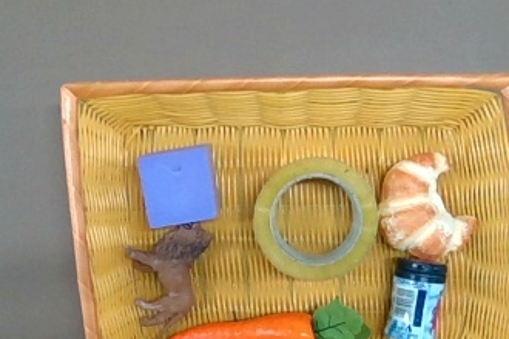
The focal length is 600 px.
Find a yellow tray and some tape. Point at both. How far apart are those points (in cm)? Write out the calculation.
Yellow tray: pixel (363, 120), depth: about 55.8 cm
Tape: pixel (298, 264), depth: about 55.4 cm
Difference across the image: about 14.7 cm
Depth difference = 55.8 - 55.4 = 0.4 cm
Straight-line distance = sqrt(difference across the image^2 + depth difference^2) = sqrt(14.7^2 + 0.4^2) = 14.7 cm
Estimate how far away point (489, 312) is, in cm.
57.0
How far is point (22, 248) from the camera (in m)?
0.583
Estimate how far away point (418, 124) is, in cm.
56.1
